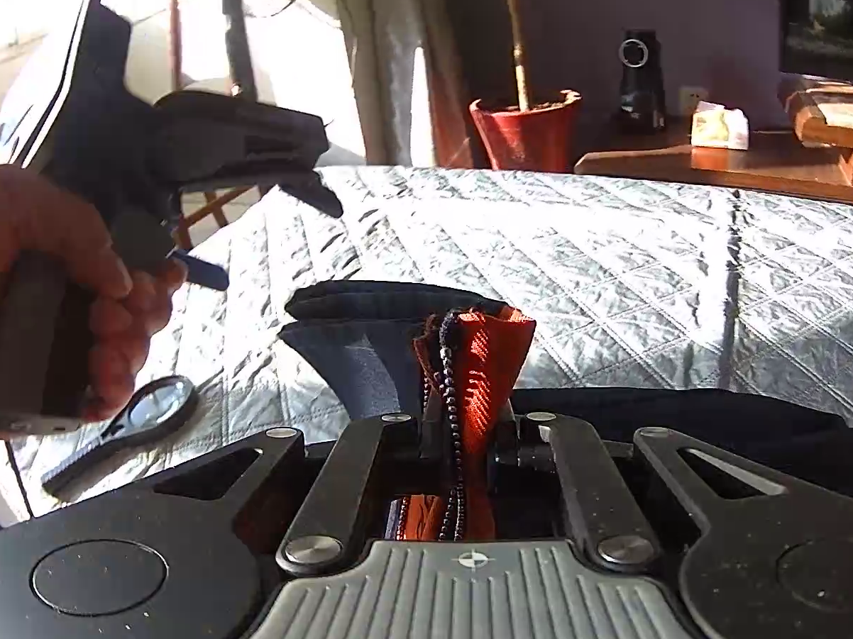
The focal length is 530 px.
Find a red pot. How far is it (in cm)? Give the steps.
Location: (535, 139)
Opposite edges: (479, 132), (571, 132)
Size in pixels = 571 - 479 = 92 px
True size: about 21.2 cm
Distance from the camera = focal length * true size / size in pixels = 530 * 21.2 / 92 = 122.1 cm
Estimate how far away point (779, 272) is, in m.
0.431
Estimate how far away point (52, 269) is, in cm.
13.9
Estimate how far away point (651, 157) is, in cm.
111.2
